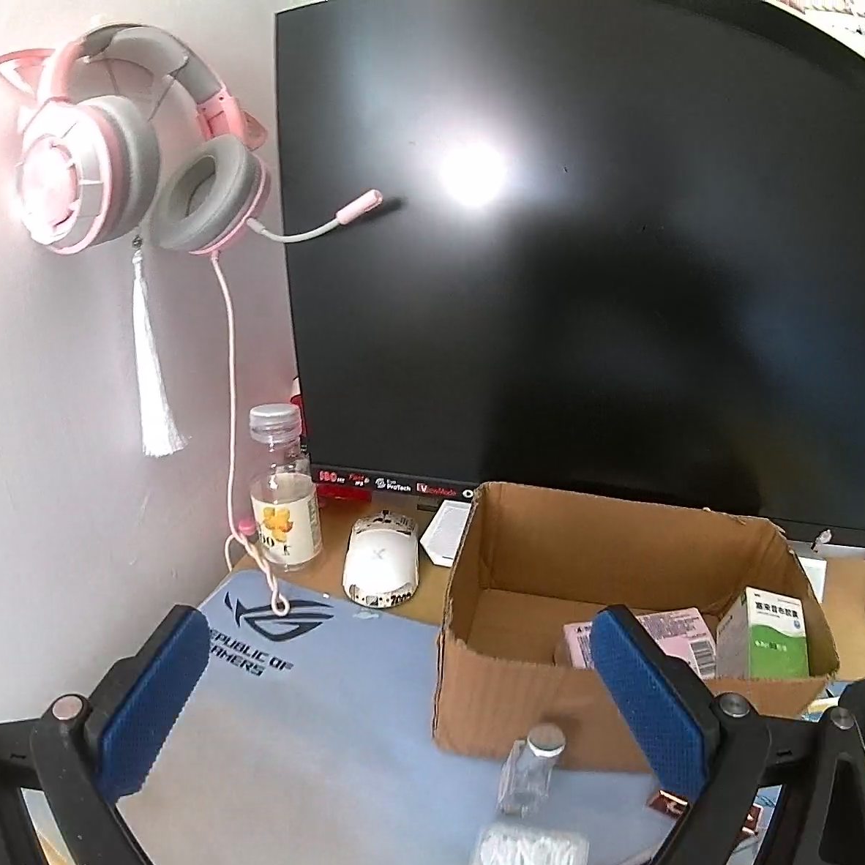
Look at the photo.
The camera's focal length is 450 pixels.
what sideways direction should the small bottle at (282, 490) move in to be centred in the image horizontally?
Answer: right
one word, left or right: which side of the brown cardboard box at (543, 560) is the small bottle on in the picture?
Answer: left
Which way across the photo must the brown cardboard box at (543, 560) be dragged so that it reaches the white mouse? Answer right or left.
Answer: left
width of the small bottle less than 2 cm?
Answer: No.
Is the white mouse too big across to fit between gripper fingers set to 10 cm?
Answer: No.
